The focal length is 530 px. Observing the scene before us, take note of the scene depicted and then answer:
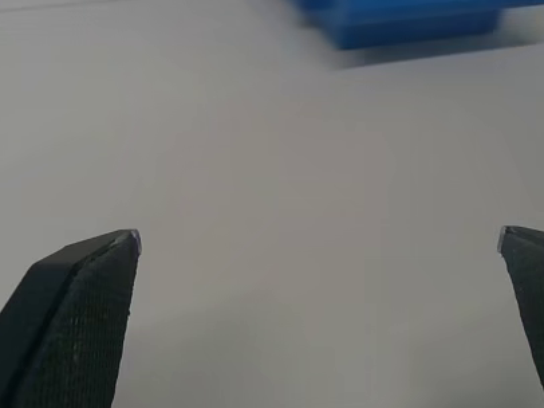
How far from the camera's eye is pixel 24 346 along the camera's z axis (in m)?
0.063

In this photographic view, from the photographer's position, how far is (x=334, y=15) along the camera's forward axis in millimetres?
253

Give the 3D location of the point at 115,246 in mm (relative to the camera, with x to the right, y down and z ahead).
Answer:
(-27, 7, 91)

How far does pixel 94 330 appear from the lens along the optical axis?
0.257 feet

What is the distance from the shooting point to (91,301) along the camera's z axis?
7.8 centimetres

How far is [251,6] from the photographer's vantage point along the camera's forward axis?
0.303 metres

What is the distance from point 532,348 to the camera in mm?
91

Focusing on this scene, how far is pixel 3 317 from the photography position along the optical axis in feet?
0.221

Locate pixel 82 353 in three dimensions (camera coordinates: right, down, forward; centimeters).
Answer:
(-2.6, 2.1, 7.3)

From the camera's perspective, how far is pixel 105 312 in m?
0.084

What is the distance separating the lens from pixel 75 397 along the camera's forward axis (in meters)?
0.071

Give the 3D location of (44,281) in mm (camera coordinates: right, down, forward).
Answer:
(-31, 11, 73)
